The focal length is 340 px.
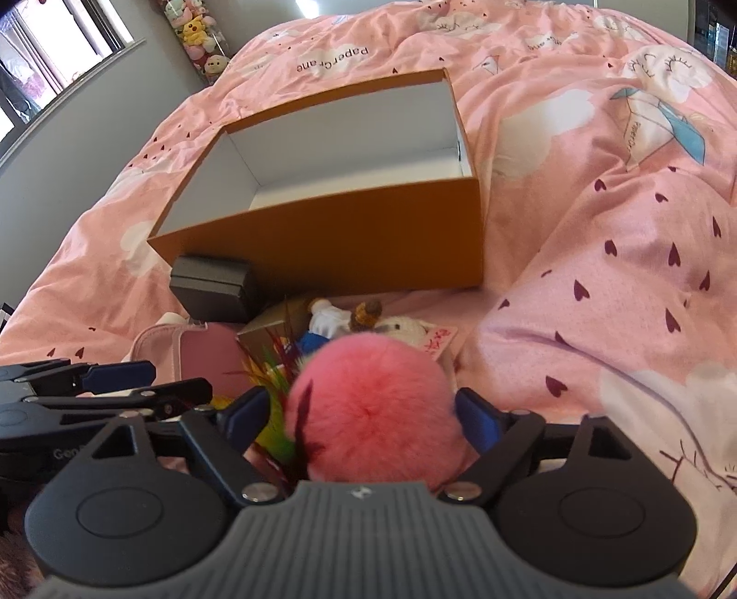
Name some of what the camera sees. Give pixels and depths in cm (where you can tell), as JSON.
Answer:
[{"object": "window", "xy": [50, 50]}, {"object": "pink pompom", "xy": [373, 414], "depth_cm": 11.0}, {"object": "pink duvet", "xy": [621, 257], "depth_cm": 17.4}, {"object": "pale plush toy", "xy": [406, 330], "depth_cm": 24.6}, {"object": "orange box", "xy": [349, 240], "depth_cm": 26.1}]

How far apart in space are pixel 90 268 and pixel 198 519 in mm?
450

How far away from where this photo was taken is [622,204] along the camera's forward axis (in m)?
0.19

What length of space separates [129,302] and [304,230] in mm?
272

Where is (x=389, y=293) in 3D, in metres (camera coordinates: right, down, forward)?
(0.025, -0.016, 0.316)

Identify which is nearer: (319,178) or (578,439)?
(578,439)

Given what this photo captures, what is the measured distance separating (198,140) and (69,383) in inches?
21.92

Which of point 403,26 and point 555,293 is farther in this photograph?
point 403,26

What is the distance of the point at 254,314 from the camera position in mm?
315

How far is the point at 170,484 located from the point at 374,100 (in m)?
0.41

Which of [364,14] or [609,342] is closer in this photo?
[609,342]

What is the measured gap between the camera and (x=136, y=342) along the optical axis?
0.27 m

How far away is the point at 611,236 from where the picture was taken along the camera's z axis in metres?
0.19

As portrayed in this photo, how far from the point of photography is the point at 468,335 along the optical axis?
265 millimetres

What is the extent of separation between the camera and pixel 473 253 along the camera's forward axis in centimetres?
25.7

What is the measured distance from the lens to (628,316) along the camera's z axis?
5.94 inches

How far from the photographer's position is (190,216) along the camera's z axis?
347 millimetres

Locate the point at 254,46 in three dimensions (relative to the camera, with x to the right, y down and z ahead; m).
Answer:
(-0.401, -0.984, 0.962)
